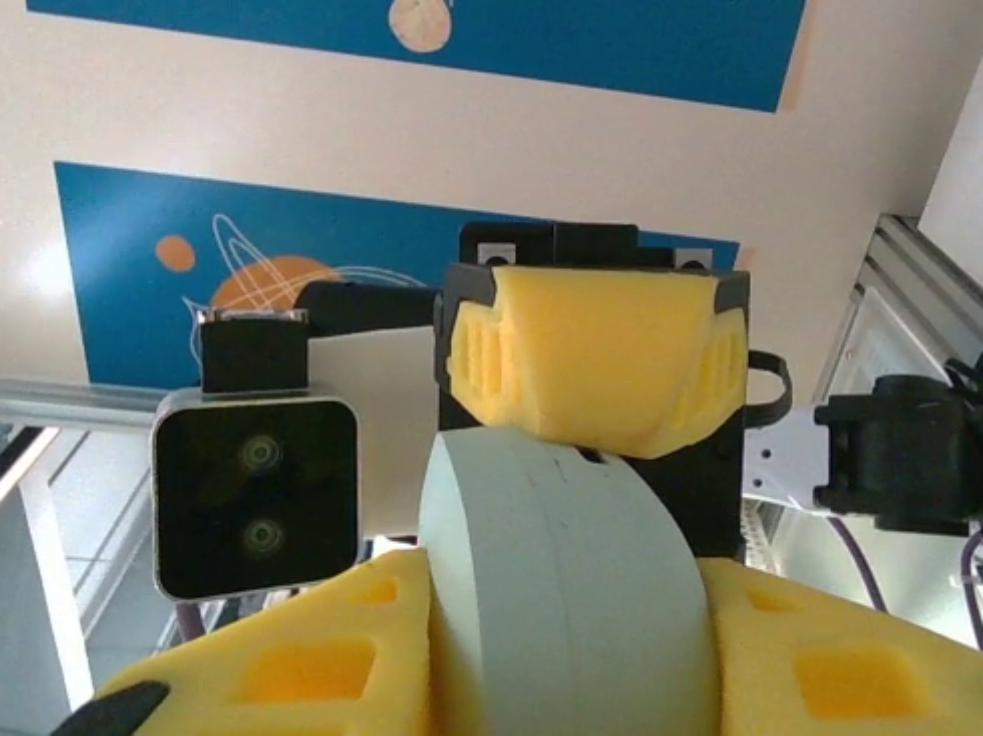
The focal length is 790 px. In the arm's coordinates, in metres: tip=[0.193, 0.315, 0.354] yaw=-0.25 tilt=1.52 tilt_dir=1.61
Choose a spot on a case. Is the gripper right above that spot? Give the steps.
Case: at (562, 614)
Going straight down, the gripper lands: right of the image
Error right in the image ≈ 0.017 m (measured parallel to the ground, though from here the point appears left of the landing spot)
Error up in the image ≈ -0.011 m
Image right, in the arm's axes = (cos(yaw), sin(yaw)) = (cos(-0.25), sin(-0.25)) = (0.969, -0.247)
Image up, in the arm's axes = (-sin(yaw), cos(yaw)) = (0.247, 0.969)
Move = error right · image right + error up · image up = 0.017 · (0.969, -0.247) + (-0.011) · (0.247, 0.969) = (0.014, -0.015) m
New position = tip + move = (0.193, 0.315) + (0.014, -0.015) = (0.207, 0.300) m
Distance to move = √(0.014² + (-0.015)²) = 0.021 m
Lined up (within 0.02 m)? 0.021 ≥ 0.02, so no
